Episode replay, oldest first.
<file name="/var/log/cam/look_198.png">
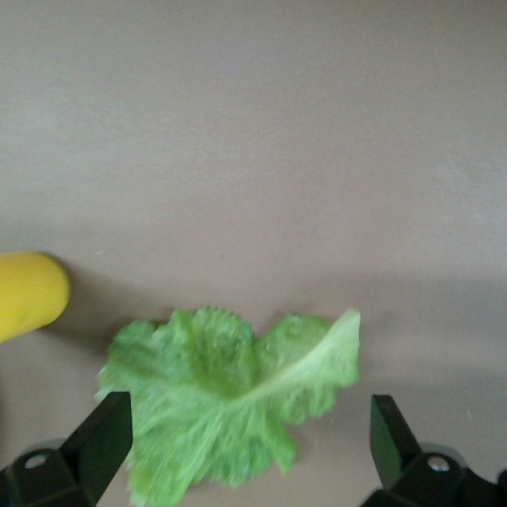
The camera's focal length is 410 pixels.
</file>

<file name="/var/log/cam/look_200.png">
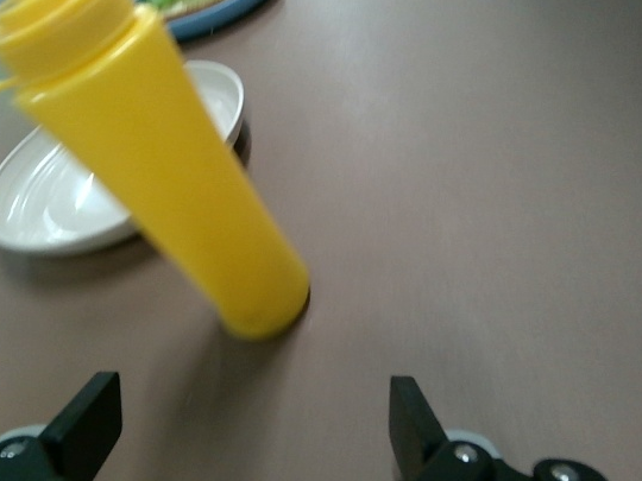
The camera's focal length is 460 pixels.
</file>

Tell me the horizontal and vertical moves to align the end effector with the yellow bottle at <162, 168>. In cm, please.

Left 2.9 cm and up 7.7 cm

